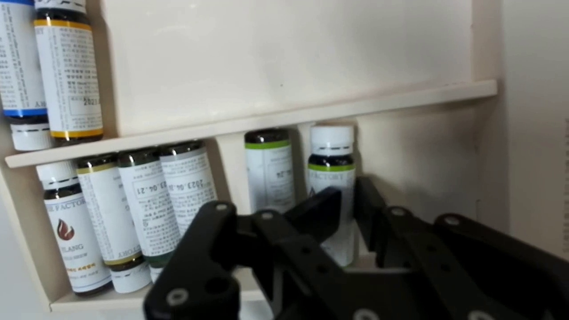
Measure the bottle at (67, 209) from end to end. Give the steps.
True span ≈ 7.9 cm
Edges: (53, 163), (95, 293)
Apparent span = √((95 - 53)² + (293 - 163)²) = 137 px
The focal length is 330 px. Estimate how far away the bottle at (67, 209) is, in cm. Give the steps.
Distance = focal length · true span / apparent span = 330 · 7.9 / 137 = 19.0 cm
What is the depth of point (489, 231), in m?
0.117
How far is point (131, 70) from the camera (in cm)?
18.2
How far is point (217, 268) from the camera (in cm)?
9.4
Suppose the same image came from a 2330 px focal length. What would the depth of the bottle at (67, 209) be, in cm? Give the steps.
Distance = focal length · true span / apparent span = 2330 · 7.9 / 137 = 134.4 cm
